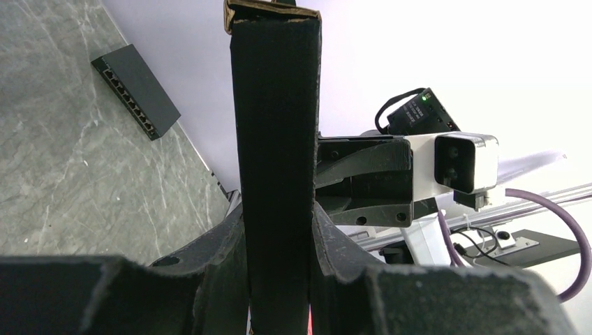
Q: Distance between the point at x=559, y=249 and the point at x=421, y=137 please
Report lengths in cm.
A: 68.8 cm
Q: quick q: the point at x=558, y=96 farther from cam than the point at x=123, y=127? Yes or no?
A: yes
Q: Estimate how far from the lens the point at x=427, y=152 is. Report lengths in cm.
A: 25.1 cm
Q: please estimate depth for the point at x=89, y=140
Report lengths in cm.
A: 43.9 cm
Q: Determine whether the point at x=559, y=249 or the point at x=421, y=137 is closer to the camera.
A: the point at x=421, y=137
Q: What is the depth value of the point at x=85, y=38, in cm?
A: 49.4 cm
